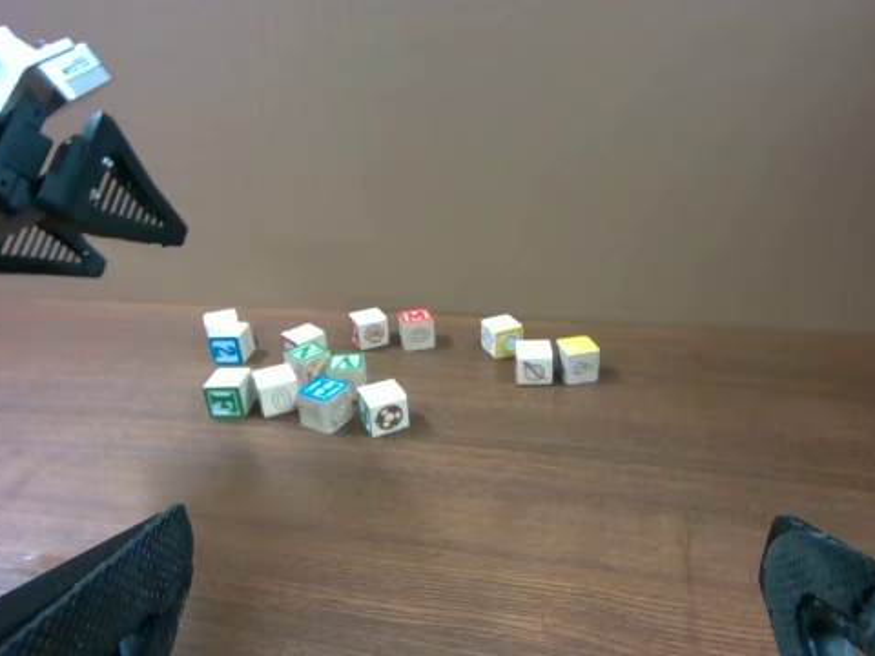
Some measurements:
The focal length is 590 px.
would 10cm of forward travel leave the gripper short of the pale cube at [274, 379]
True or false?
true
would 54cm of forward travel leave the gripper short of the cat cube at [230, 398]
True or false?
false
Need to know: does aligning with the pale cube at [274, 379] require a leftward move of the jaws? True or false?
true
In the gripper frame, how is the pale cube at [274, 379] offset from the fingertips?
16.3cm left, 16.1cm down and 33.5cm forward
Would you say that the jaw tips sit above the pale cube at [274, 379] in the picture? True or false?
false
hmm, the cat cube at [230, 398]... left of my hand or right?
left
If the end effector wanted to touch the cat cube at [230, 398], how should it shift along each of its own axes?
19.7cm left, 17.3cm down and 32.7cm forward
